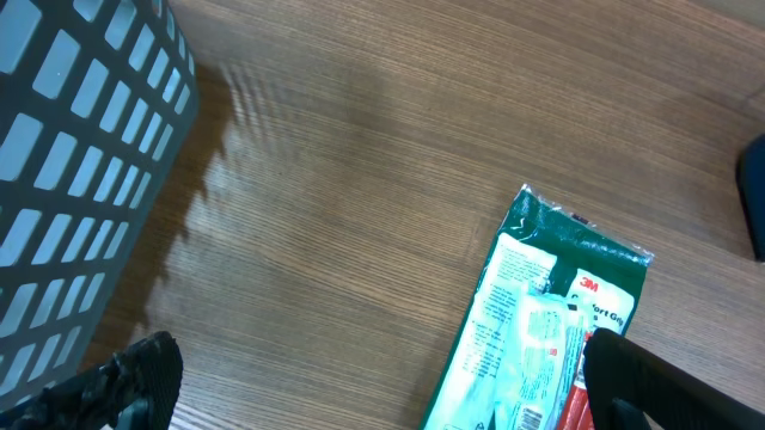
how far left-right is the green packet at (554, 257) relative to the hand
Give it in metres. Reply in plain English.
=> Measured sideways from the fingers, the position of the green packet at (554, 257) is 0.143 m right.
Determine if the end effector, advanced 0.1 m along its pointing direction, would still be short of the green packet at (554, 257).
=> Yes
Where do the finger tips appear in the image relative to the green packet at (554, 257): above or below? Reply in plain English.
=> In the image, the finger tips are below the green packet at (554, 257).
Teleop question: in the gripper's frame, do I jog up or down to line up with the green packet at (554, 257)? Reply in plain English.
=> In the end effector's frame, the vertical direction toward the green packet at (554, 257) is down.
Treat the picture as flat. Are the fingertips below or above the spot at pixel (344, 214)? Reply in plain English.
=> In the picture, the fingertips are below the spot at pixel (344, 214).
